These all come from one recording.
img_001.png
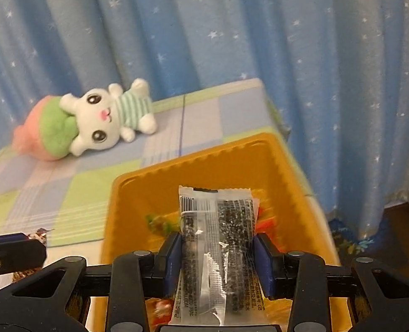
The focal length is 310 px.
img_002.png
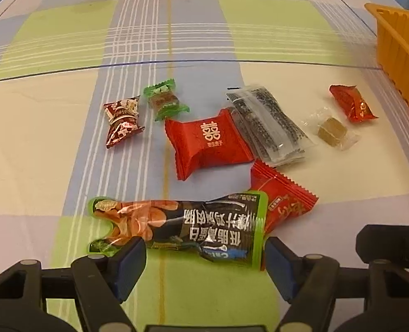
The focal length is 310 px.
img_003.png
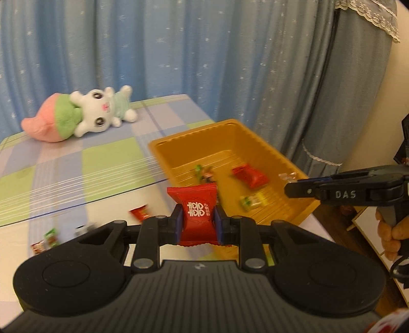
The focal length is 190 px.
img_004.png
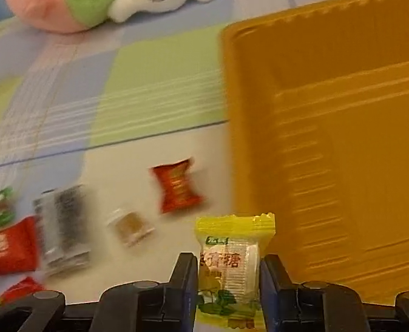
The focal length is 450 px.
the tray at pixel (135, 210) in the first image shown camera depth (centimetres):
39.8
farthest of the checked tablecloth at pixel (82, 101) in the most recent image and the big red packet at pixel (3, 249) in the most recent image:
checked tablecloth
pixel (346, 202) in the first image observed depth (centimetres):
107.7
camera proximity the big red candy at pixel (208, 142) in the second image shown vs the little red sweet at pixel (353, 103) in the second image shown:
big red candy
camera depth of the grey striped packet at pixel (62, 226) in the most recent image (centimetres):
34.3
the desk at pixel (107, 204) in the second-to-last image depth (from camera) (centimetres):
32.2
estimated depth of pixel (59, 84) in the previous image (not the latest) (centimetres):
57.5
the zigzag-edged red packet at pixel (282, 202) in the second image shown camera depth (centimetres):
19.0
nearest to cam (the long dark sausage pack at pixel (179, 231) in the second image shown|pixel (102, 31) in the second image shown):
long dark sausage pack at pixel (179, 231) in the second image shown
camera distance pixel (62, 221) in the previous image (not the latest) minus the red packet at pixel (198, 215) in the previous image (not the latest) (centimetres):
13.7
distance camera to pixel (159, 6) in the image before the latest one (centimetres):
50.4
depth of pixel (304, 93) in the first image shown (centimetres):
84.7
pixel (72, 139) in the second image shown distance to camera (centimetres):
25.1
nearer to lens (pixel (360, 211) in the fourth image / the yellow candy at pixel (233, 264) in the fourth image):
yellow candy at pixel (233, 264) in the fourth image
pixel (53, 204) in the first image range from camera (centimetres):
52.5
